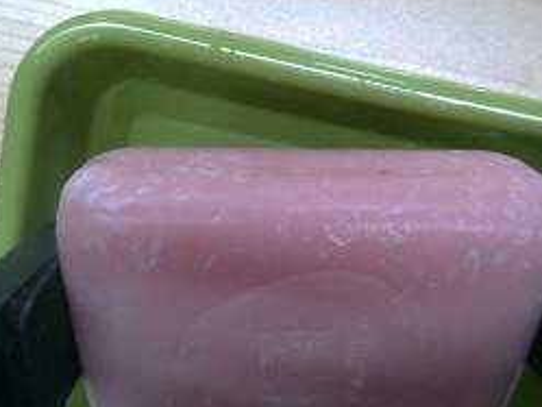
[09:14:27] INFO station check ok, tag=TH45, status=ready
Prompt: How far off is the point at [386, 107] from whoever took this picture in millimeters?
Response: about 91mm

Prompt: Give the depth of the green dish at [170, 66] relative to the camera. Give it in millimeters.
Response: about 96mm

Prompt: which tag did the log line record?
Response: TH45

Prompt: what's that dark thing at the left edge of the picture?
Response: a gripper finger

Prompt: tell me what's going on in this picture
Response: a pink block with rounded corners, which looks like a bar of soap, is held between two dark gripper fingers. behind it is a shiny green tray sitting on a pale, wood-like surface. the block has whitish flecks and a faint stamped design on its face.

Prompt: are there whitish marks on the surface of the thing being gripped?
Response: yes, there are

